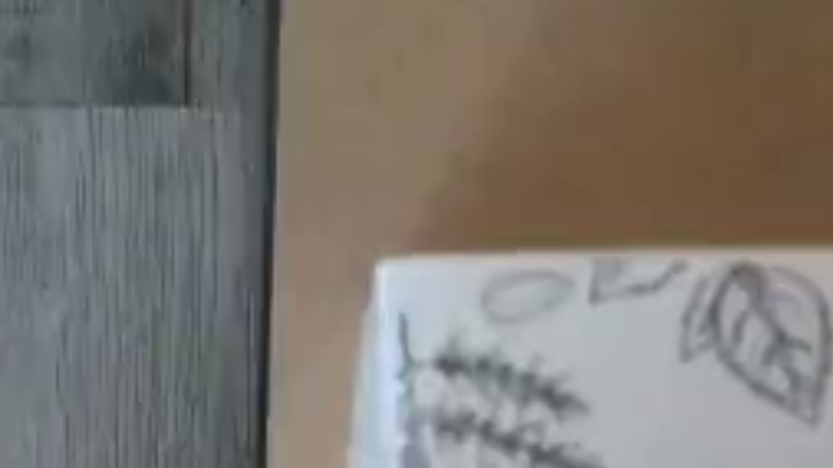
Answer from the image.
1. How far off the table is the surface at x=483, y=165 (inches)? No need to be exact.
0 inches.
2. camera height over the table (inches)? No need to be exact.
12 inches.
